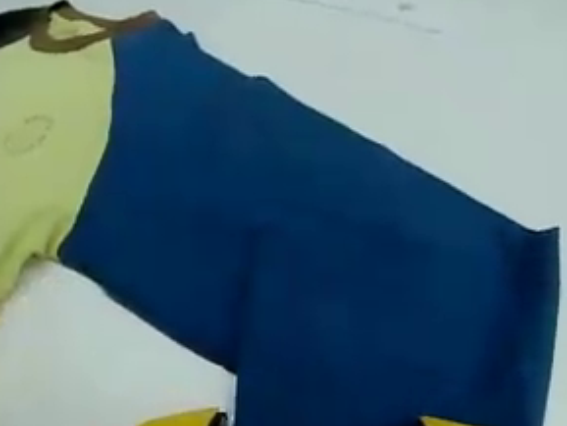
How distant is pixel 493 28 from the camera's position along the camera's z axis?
314 millimetres

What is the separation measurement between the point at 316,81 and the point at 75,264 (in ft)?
0.547

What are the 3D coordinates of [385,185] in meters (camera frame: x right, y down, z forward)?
(0.045, -0.012, 0.180)

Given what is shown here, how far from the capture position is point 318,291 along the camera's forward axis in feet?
0.473

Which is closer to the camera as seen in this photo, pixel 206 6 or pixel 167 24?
pixel 167 24

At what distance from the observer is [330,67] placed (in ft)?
0.816

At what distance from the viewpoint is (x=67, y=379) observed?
124mm

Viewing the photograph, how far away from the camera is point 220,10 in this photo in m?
0.310

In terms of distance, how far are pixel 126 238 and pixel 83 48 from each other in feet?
0.631

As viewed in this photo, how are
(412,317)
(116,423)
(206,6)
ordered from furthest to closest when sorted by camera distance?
(206,6) → (412,317) → (116,423)

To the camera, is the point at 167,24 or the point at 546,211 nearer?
the point at 546,211

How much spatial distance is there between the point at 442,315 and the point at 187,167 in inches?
4.95

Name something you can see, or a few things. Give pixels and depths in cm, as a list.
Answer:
- brown collar (97,26): 29.2 cm
- blue sleeve (309,267): 15.1 cm

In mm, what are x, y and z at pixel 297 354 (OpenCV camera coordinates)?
(4, 46, 128)

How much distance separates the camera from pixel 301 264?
0.498 feet

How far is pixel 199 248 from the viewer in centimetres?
15.7

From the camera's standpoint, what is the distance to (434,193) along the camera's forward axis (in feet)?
0.583

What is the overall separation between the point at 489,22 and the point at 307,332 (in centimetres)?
34.1
